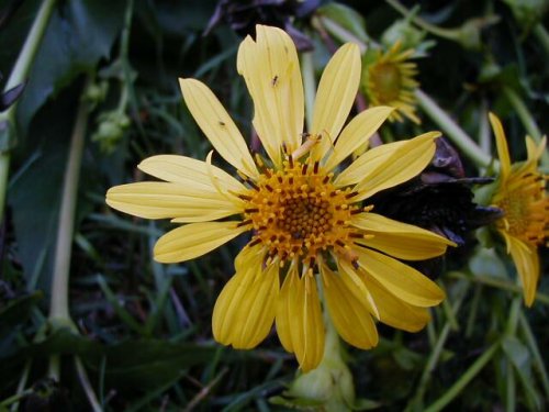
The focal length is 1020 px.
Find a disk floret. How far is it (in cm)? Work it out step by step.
Position in the image: (300, 212)
Endpoints: (248, 192), (353, 234)
Size in pixels = √((353 - 248)² + (234 - 192)²) = 113 px
True size ≈ 2.4 cm
Depth = focal length · true size / size in pixels = 1020 · 2.4 / 113 = 21.7 cm
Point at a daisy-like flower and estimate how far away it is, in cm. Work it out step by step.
Position in the image: (294, 207)
Endpoints: (199, 81), (373, 345)
Size in pixels = √((373 - 199)² + (345 - 81)²) = 316 px
True size ≈ 6.8 cm
Depth = focal length · true size / size in pixels = 1020 · 6.8 / 316 = 21.9 cm
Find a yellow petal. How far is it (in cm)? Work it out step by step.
Position in the image: (273, 88)
Endpoints: (264, 25), (280, 163)
Size in pixels = √((280 - 264)² + (163 - 25)²) = 139 px
True size ≈ 3.0 cm
Depth = focal length · true size / size in pixels = 1020 · 3.0 / 139 = 22.0 cm
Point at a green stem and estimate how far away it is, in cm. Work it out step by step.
Position in the image: (67, 223)
Endpoints: (56, 322), (82, 100)
Size in pixels = √((82 - 56)² + (322 - 100)²) = 224 px
True size ≈ 6.0 cm
Depth = focal length · true size / size in pixels = 1020 · 6.0 / 224 = 27.3 cm
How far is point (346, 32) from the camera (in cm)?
28.4
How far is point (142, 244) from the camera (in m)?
0.293
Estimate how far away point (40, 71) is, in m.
0.271
